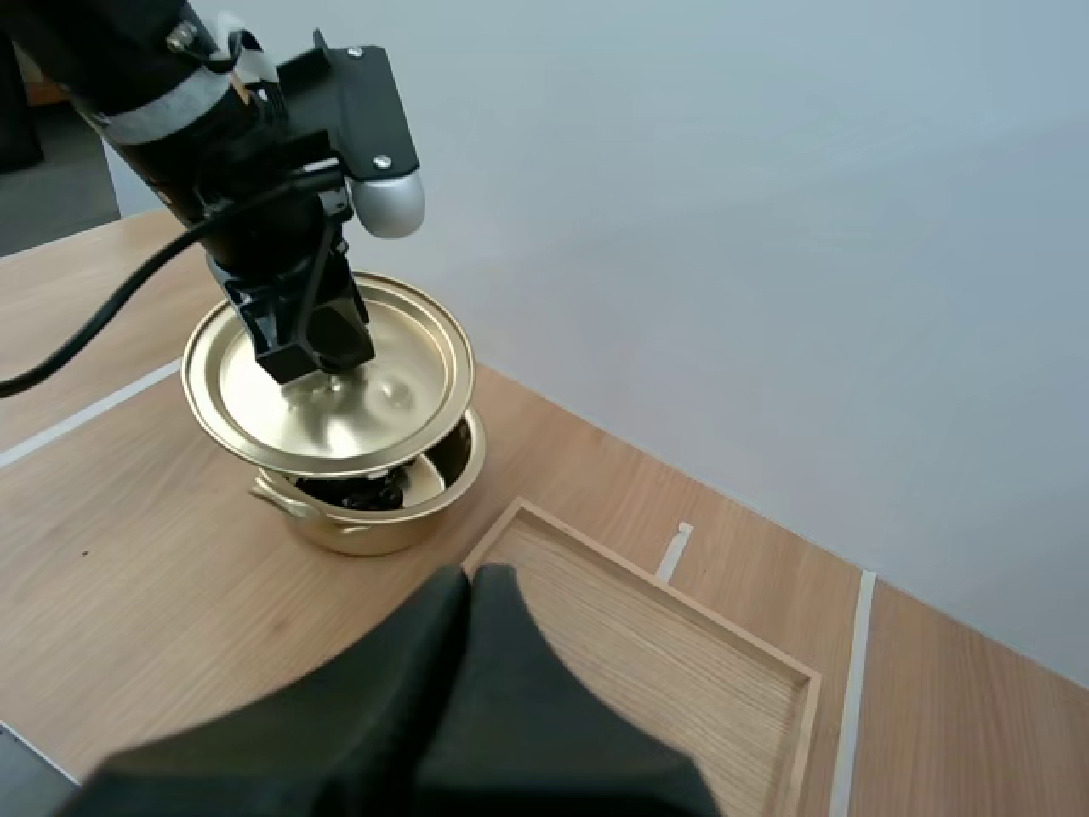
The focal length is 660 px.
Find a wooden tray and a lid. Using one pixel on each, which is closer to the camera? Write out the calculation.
Wooden tray: pixel (712, 690), depth: about 45.9 cm
Lid: pixel (334, 426), depth: about 38.8 cm
Depths: 38.8 < 45.9
Closer to the camera: lid
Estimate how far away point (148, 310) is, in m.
0.610
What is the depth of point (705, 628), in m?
0.492
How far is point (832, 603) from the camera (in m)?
0.555
